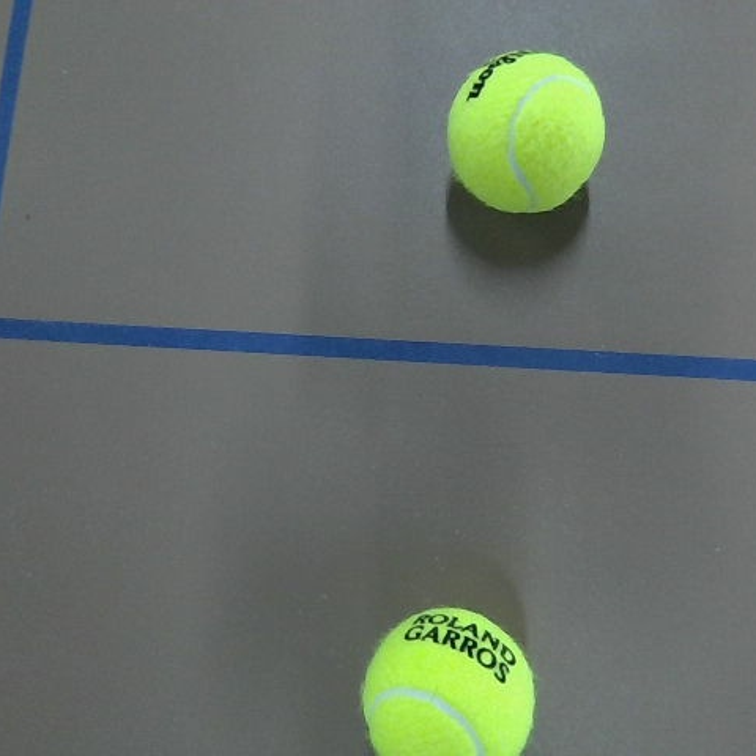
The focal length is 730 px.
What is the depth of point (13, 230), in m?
0.36
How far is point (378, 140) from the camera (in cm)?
36.1
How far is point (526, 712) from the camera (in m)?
0.28
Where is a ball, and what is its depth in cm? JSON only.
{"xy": [448, 685], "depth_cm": 26.9}
